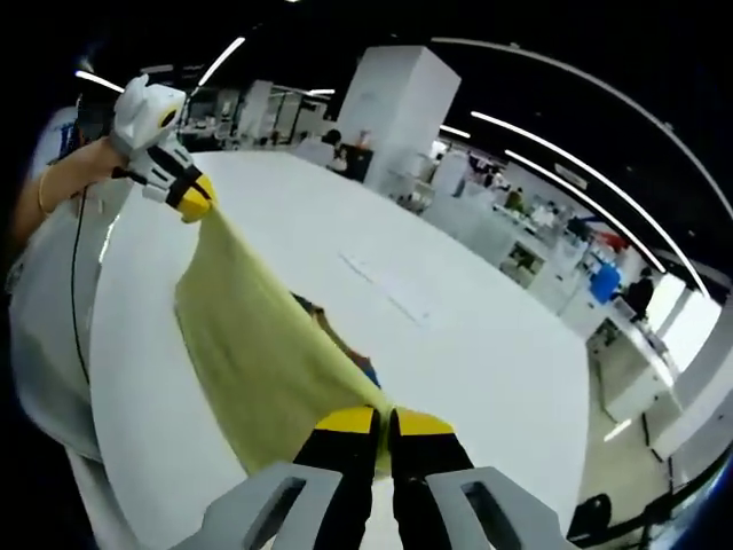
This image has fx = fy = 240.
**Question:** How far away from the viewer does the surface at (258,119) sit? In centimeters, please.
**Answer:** I'd estimate 369.3 centimeters.

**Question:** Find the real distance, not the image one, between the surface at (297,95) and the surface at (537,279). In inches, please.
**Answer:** It's about 214.9 inches.

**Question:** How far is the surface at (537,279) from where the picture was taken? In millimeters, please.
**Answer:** It's roughly 1806 millimeters from the lens.

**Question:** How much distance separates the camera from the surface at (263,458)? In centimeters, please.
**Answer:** Approximately 17.3 centimeters.

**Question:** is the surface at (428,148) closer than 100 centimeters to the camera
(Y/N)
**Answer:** N

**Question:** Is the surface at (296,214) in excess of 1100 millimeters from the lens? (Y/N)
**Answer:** N

